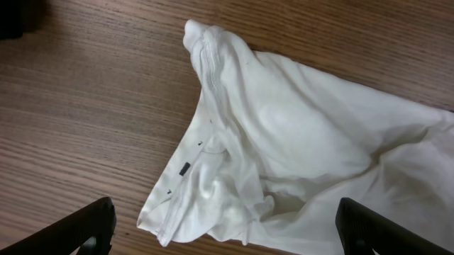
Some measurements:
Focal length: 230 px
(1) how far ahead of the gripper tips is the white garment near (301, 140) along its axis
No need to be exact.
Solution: Roughly 8 centimetres.
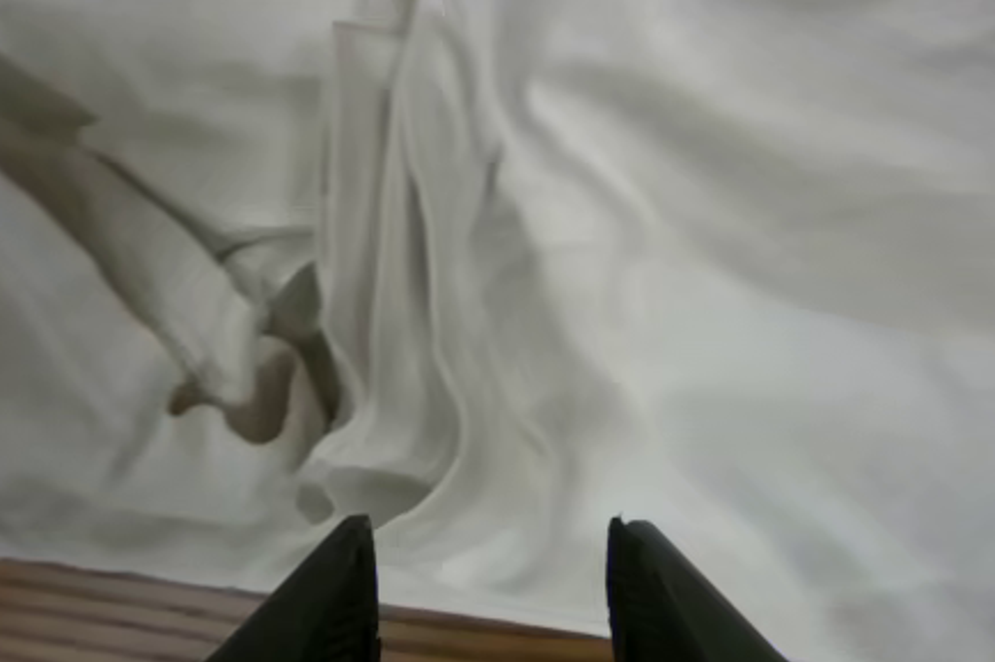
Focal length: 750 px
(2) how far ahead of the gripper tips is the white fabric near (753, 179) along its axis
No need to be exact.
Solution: Roughly 7 centimetres.
